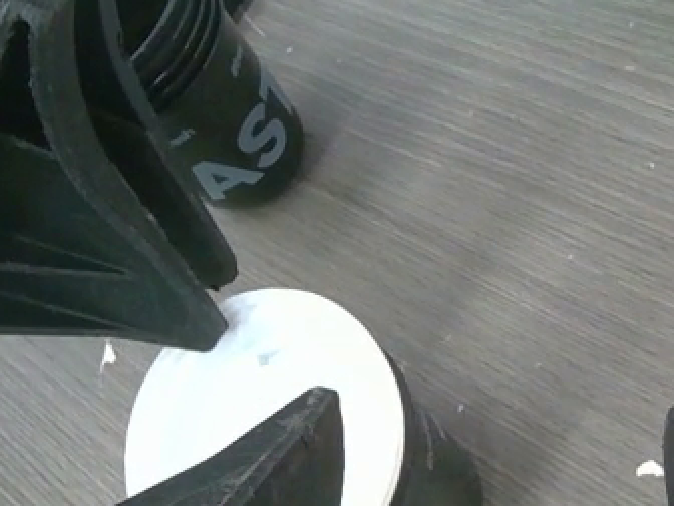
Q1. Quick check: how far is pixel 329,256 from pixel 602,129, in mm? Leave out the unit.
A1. 140

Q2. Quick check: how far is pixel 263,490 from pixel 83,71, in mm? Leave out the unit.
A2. 174

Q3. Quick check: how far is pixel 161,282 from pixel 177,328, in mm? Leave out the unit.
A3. 18

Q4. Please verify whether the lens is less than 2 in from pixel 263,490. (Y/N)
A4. N

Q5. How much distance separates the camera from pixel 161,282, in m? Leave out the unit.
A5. 0.258

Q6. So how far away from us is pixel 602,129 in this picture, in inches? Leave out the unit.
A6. 14.8

